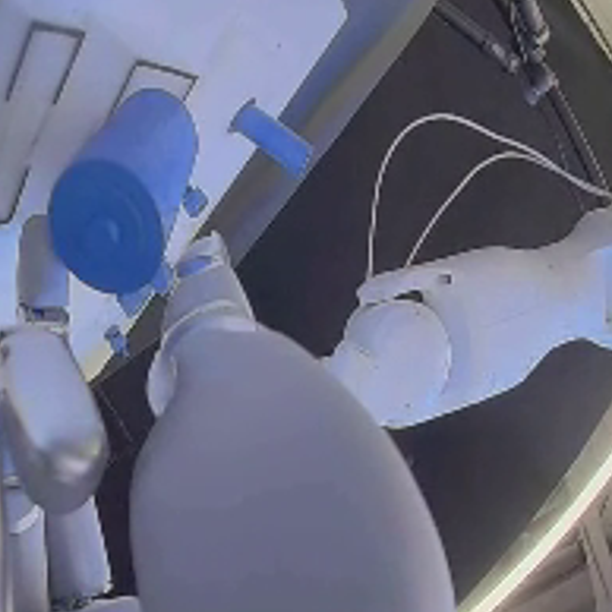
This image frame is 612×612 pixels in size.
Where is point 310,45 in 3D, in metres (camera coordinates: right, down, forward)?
(0.012, -0.136, 0.275)

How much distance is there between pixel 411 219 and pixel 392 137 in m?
0.116

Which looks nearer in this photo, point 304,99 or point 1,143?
point 1,143

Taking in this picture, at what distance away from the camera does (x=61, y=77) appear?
0.306 feet

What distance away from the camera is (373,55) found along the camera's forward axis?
49.1 centimetres

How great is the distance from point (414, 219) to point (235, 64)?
613mm

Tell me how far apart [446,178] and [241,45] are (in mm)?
626

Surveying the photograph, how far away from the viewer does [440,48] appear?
674 millimetres

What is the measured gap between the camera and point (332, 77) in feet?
1.295

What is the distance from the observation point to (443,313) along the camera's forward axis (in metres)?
0.395

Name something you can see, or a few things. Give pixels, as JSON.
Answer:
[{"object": "blue round-ended cylinder", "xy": [127, 187]}]

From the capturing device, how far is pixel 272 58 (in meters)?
0.234

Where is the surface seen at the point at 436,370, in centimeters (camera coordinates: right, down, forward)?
(11.5, 4.2, 37.8)

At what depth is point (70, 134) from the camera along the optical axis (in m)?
0.114

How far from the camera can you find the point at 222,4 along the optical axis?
15.4 centimetres

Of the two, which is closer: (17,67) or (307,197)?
(17,67)

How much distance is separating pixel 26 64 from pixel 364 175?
68.7 centimetres

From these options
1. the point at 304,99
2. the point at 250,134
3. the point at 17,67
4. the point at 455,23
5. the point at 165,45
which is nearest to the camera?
the point at 17,67
